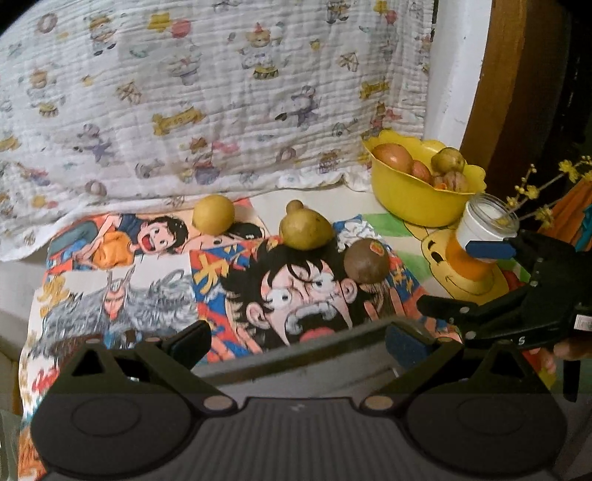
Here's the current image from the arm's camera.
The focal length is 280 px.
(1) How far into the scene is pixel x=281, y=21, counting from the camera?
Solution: 263mm
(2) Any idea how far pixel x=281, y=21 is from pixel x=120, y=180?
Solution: 322mm
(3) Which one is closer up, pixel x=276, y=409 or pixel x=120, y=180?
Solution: Pixel x=276, y=409
